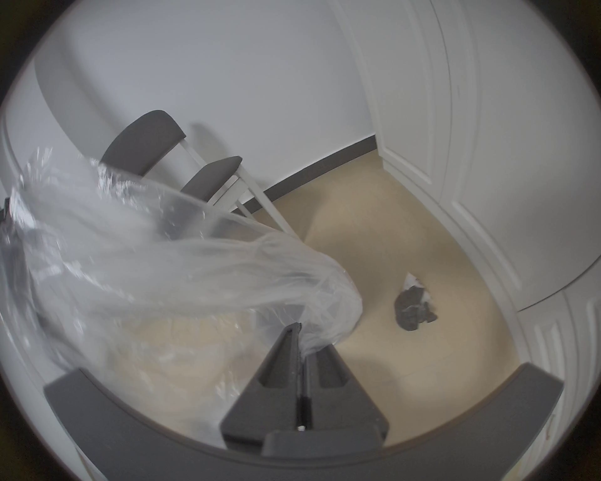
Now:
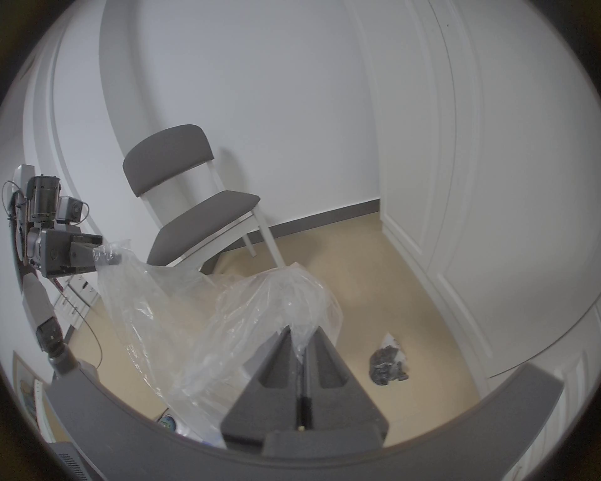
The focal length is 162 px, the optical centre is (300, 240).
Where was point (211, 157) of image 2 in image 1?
[183, 136]
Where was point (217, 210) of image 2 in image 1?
[200, 184]
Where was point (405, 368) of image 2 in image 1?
[432, 308]
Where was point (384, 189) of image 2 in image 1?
[378, 125]
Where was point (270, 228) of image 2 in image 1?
[265, 192]
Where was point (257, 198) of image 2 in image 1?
[239, 159]
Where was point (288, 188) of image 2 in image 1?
[273, 145]
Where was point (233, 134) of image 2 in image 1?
[200, 105]
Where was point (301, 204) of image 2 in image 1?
[291, 158]
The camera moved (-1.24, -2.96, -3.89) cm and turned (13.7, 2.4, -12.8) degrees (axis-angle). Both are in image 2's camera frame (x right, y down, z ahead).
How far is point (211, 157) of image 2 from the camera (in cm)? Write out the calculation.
Same point in image 1: (183, 136)
Lens distortion: too large to triangulate
Depth ≈ 63.0 cm
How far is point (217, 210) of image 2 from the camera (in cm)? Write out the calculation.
Same point in image 1: (200, 184)
Lens distortion: too large to triangulate
Depth ≈ 47.4 cm
